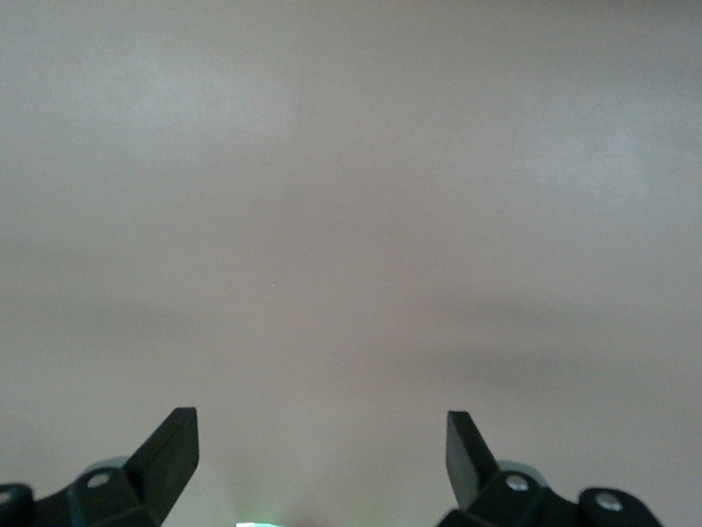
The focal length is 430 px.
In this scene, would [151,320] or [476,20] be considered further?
[151,320]

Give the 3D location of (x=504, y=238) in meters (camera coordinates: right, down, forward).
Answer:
(0.199, -0.035, 0.561)

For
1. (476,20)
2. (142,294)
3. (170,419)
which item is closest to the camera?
(170,419)

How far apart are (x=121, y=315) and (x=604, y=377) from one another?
68.2cm

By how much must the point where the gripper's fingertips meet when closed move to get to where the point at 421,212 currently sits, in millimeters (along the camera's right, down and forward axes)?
(100, -129, 392)

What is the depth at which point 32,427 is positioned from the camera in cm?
61.7

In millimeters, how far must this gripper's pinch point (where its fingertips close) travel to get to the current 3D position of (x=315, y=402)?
465

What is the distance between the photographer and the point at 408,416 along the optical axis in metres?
0.608

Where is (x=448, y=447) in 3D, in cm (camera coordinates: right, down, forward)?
(3.3, 6.3, 14.6)

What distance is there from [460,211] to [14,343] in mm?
643

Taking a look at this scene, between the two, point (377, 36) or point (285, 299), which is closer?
point (377, 36)

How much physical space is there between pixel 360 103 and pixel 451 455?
0.474 metres

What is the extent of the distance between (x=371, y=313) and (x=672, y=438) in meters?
0.473

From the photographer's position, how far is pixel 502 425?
23.91 inches

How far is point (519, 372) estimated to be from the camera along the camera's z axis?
593mm

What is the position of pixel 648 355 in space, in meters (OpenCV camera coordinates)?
(0.412, 0.125, 0.587)

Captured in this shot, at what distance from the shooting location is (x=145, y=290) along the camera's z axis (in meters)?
0.578

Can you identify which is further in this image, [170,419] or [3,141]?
[3,141]

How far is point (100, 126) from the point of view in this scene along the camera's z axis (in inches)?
21.18

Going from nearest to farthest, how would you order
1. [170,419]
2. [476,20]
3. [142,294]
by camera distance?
[170,419] < [476,20] < [142,294]

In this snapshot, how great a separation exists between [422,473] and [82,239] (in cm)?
58.1

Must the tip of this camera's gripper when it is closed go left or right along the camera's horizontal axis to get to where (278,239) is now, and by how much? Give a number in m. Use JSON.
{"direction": "left", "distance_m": 0.090}

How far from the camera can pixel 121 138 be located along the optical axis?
0.541 metres

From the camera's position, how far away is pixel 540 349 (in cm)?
58.7

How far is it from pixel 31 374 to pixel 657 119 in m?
0.914

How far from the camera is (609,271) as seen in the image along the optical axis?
567 millimetres

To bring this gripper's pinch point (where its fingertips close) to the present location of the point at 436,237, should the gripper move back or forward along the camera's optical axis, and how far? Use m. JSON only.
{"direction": "forward", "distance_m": 0.398}
